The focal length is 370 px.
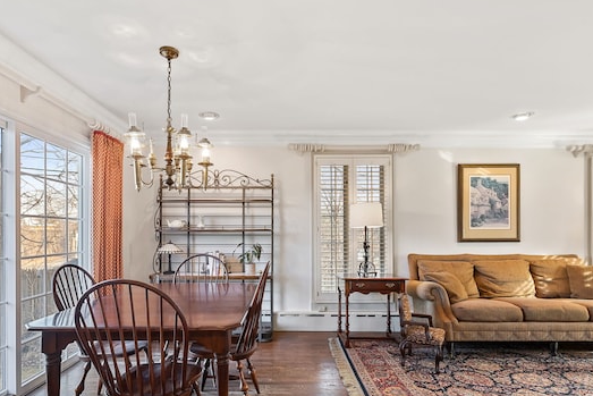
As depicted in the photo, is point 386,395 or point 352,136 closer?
point 386,395

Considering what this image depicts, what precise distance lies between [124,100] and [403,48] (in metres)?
2.39

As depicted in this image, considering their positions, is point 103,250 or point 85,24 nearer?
point 85,24

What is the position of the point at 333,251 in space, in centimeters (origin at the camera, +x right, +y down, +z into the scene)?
(44, 65, 452)

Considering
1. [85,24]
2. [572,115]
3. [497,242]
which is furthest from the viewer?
[497,242]

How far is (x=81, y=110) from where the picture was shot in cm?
315

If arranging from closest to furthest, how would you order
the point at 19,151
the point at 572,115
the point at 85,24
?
the point at 85,24 < the point at 19,151 < the point at 572,115

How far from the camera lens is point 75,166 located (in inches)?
132

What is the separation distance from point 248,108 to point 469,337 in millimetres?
3022

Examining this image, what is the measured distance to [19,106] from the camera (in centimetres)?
253

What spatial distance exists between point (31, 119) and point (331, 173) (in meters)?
3.10

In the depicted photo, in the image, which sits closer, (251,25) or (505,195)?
(251,25)

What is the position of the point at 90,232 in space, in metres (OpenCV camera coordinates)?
(-1.94, 0.32, 3.36)

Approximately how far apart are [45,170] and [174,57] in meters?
1.52

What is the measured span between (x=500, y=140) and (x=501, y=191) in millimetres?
624

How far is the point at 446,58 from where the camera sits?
2.66m

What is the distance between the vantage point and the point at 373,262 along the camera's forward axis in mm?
4550

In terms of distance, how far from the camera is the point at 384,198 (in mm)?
4645

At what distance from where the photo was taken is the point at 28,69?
2.47 metres

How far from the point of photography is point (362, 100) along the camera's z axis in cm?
348

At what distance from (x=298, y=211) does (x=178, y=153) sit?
2.43 meters

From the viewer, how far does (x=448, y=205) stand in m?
4.74

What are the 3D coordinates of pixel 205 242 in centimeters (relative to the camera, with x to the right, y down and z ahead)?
(-111, 54, 446)
